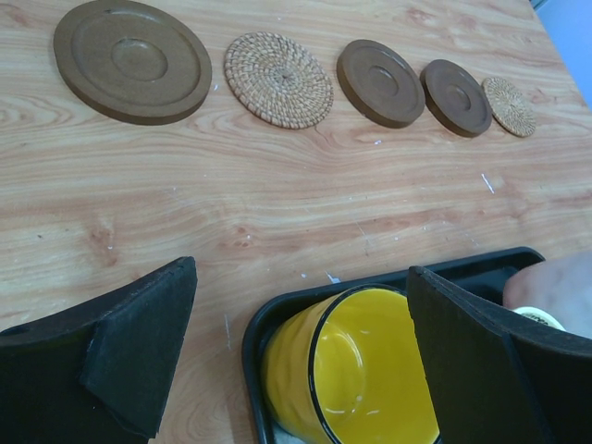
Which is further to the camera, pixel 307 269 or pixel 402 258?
pixel 402 258

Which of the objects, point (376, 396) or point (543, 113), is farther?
point (543, 113)

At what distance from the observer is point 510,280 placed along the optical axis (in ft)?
1.118

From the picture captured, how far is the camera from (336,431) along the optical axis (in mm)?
229

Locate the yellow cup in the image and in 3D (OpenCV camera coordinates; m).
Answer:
(370, 379), at (0.047, 0.106, 0.248)

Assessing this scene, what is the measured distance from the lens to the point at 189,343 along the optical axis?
22.6cm

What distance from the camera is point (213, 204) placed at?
0.873 ft

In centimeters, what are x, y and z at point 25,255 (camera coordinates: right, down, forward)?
(-15.9, 1.8, 20.6)

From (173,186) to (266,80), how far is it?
137mm

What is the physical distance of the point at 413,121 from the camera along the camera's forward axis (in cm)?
38.9

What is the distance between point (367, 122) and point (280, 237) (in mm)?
168

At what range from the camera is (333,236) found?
30.2 centimetres

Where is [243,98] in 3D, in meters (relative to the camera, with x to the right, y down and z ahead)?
(-0.050, -0.108, 0.308)

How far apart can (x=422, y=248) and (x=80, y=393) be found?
310 millimetres

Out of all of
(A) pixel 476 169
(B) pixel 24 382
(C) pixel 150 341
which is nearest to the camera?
(B) pixel 24 382

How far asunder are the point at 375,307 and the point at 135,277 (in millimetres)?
150

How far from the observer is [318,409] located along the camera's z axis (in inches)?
6.40

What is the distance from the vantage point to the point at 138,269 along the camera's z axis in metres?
0.229
